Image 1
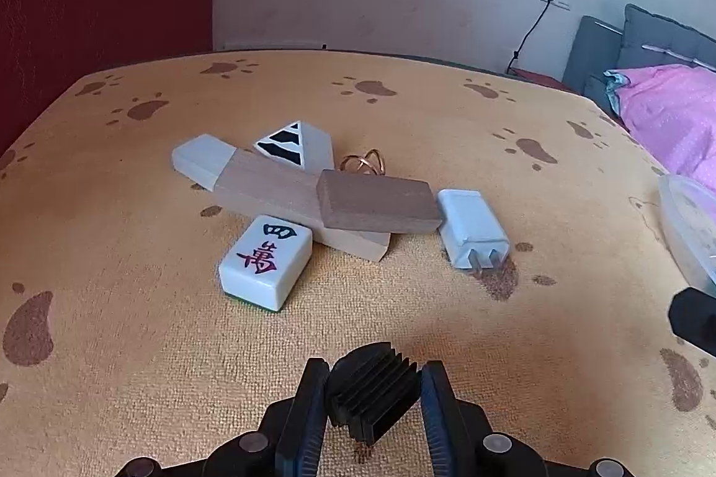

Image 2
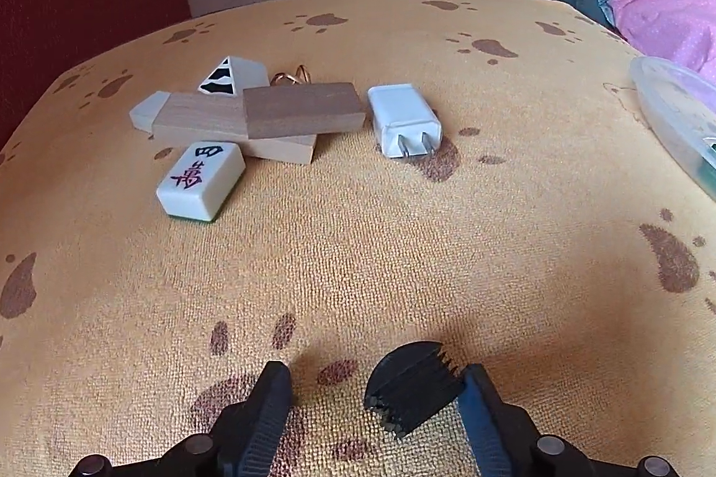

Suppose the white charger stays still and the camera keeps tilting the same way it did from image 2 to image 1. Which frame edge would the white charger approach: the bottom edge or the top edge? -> The bottom edge
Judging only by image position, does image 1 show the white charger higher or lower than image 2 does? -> Lower
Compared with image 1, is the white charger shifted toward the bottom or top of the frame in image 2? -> Top
